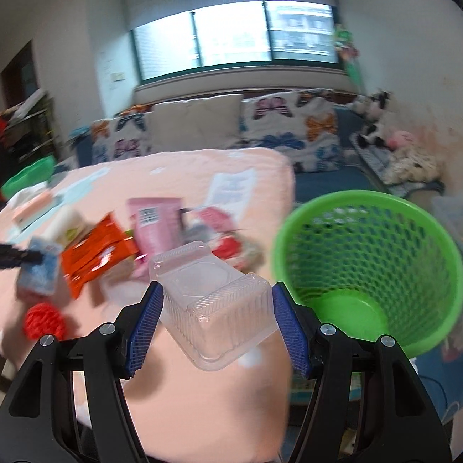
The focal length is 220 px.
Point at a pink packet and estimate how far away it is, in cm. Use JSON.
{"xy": [155, 217], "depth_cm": 26.5}
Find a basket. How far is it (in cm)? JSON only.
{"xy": [376, 267], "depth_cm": 33.4}
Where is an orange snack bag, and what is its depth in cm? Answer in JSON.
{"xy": [107, 245], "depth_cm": 24.2}
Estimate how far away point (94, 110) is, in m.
1.454
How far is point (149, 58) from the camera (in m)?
1.720
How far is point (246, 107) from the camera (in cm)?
109.3
